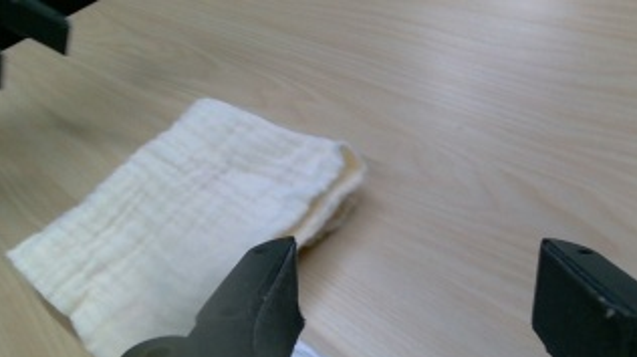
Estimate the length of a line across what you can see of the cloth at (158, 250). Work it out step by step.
Real size ≈ 14.7 cm
Edges: (70, 321), (304, 135)
Size in the image = sqrt((304 - 70)^2 + (321 - 135)^2) = 299 px
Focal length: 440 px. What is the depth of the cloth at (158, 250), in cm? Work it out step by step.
Depth = focal length * real size / size in the image = 440 * 14.7 / 299 = 21.6 cm
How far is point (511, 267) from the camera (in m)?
0.194
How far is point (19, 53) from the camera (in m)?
0.457
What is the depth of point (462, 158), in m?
0.242
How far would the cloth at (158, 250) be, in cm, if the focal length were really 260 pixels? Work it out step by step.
Depth = focal length * real size / size in the image = 260 * 14.7 / 299 = 12.8 cm
